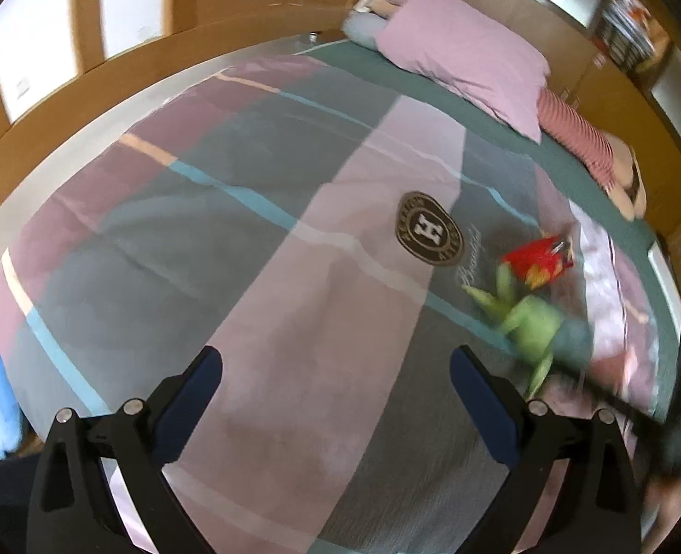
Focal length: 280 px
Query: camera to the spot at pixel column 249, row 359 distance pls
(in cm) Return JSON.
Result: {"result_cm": 17}
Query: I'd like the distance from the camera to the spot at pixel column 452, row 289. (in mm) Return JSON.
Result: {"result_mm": 236}
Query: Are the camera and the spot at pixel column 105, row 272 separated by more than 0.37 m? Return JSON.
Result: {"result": false}
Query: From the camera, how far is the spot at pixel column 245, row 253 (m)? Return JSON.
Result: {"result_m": 0.21}
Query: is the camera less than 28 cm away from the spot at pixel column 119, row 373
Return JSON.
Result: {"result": true}
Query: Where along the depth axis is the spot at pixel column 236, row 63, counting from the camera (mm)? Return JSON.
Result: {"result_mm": 376}
